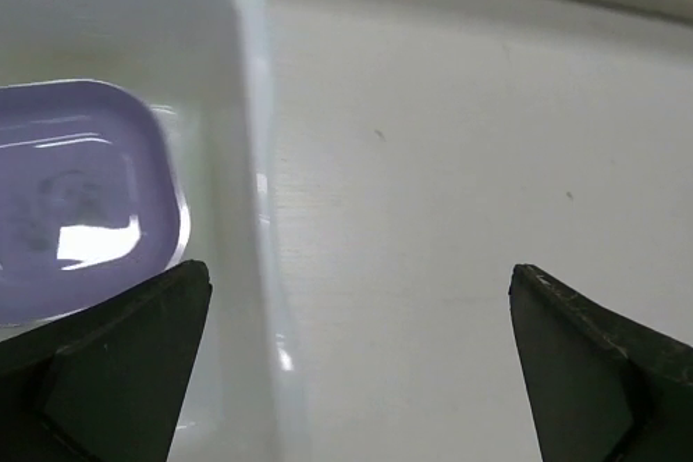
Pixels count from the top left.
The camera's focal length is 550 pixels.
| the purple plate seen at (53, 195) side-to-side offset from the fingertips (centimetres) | 20 to the left |
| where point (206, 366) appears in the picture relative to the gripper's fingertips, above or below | below |
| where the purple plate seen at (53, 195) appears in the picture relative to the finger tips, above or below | above |
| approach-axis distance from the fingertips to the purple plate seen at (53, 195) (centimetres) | 15 |
